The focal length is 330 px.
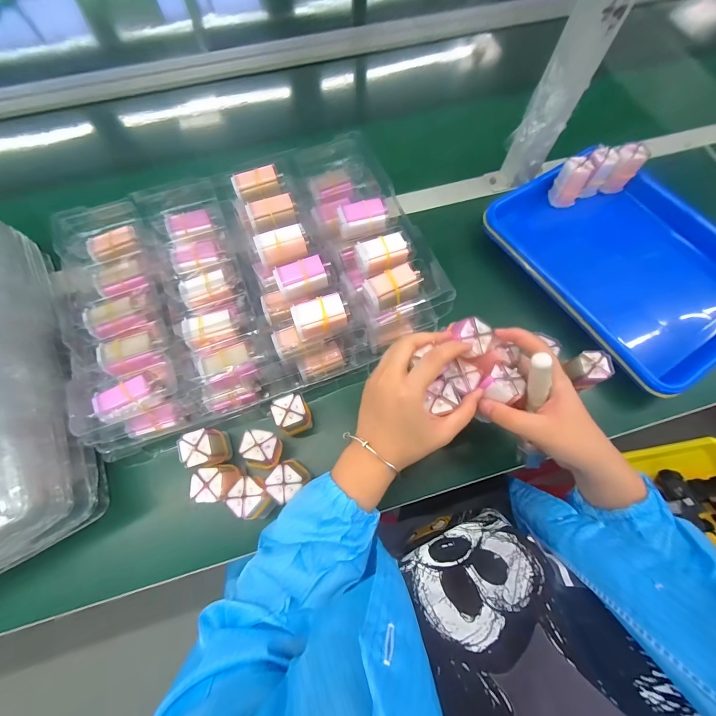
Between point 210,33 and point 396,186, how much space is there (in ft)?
6.85

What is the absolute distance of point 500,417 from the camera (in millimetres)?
307

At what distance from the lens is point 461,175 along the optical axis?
680 millimetres

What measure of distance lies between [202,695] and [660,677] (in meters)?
0.27

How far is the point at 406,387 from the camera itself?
280 mm

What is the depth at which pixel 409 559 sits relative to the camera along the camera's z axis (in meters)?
0.27

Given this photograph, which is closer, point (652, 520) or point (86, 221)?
point (652, 520)

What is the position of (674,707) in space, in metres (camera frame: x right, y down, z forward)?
(0.148, 0.164, 0.157)

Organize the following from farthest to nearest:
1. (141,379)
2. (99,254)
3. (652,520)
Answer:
(99,254) → (141,379) → (652,520)

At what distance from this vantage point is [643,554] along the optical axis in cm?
20.9

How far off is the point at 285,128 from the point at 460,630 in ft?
9.16

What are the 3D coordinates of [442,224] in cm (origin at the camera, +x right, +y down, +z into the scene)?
(13.8, -21.6, 54.2)

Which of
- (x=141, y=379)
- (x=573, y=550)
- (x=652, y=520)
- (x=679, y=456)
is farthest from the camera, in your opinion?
(x=679, y=456)

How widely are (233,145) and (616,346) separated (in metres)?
2.64

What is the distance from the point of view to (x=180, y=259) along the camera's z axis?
0.42 metres

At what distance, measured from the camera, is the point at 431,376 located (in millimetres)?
281

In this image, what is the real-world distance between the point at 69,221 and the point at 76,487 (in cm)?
31.8

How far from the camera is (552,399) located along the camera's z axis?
0.30 m

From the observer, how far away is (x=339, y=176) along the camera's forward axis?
0.47 meters

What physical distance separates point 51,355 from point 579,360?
2.031 feet

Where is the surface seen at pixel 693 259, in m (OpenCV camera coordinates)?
(0.489, -0.144, 0.486)

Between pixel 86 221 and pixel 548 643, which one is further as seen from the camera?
pixel 86 221

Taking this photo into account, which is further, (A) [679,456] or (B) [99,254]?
(A) [679,456]
